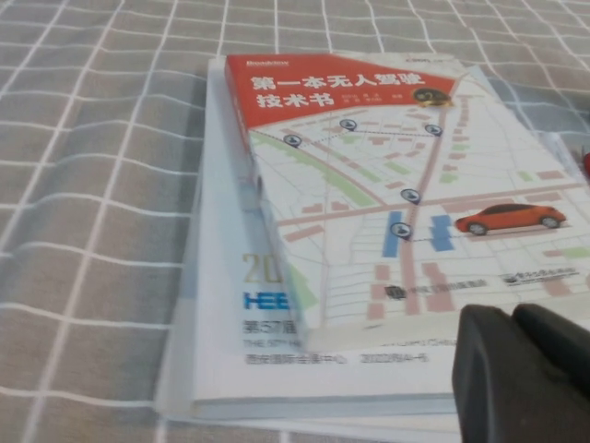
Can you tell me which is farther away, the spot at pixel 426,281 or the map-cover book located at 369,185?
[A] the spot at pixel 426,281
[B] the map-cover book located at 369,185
[B] the map-cover book located at 369,185
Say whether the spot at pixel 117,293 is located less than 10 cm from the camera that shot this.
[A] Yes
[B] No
[B] No
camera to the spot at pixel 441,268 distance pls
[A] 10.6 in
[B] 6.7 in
[A] 10.6 in
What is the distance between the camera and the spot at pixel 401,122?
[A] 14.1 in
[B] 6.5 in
[A] 14.1 in
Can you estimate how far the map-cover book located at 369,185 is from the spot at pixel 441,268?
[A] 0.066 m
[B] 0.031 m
[A] 0.066 m
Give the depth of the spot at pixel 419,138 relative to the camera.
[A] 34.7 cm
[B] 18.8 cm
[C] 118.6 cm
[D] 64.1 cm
[A] 34.7 cm
